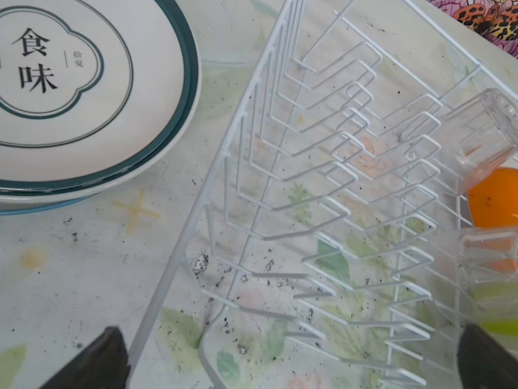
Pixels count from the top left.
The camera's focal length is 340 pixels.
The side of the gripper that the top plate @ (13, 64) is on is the left.
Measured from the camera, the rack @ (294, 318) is 269 mm away.
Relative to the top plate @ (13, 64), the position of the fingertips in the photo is lower.
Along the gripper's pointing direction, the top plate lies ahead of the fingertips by 156 mm.
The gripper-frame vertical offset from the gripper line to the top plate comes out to 40 mm up.
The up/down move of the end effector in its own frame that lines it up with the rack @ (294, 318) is 141 mm down.
